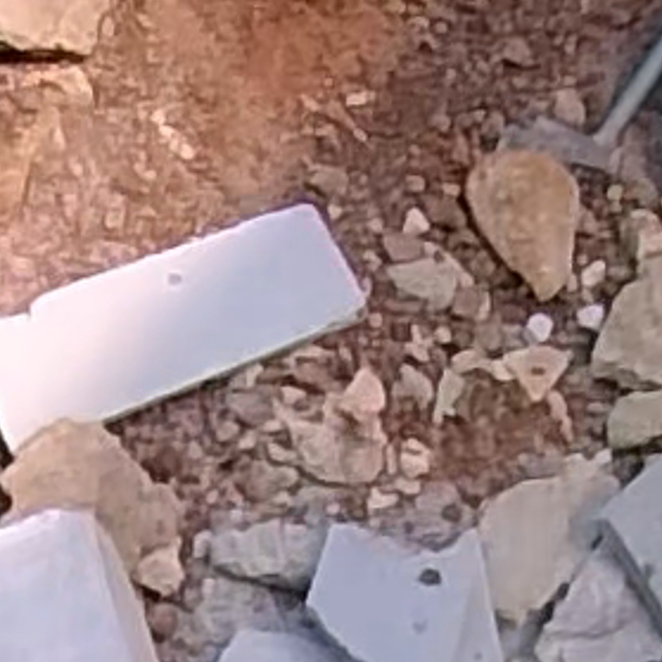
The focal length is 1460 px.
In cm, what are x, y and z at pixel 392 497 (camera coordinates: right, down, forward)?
(4.5, 12.2, 106.3)

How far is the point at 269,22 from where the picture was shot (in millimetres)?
1182

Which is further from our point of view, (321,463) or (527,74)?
(527,74)

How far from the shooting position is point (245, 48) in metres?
1.172

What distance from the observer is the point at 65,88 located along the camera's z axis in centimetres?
109.8

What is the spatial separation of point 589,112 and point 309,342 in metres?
0.350

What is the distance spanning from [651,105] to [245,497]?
0.529 metres

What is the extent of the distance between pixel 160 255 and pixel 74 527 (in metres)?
0.311

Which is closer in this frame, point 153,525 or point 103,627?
point 103,627

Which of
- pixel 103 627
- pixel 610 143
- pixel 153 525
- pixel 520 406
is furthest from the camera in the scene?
pixel 610 143

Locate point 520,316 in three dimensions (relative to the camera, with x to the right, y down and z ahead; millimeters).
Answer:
(149, -11, 1141)

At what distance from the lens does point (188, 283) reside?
107.6 centimetres

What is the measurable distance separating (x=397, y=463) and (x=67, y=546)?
324 mm

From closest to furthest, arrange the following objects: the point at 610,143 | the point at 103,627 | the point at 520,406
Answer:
the point at 103,627 → the point at 520,406 → the point at 610,143

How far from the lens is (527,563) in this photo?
991 mm

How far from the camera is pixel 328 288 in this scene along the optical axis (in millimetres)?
1108

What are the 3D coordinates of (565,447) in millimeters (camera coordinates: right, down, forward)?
(177, 88, 1092)

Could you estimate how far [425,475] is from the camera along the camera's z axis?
1.073 m

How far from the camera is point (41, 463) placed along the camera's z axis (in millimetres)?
937

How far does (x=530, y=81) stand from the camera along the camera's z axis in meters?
1.253

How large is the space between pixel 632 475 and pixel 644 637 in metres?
0.118

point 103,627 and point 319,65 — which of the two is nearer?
point 103,627

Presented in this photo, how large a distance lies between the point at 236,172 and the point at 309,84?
4.11 inches
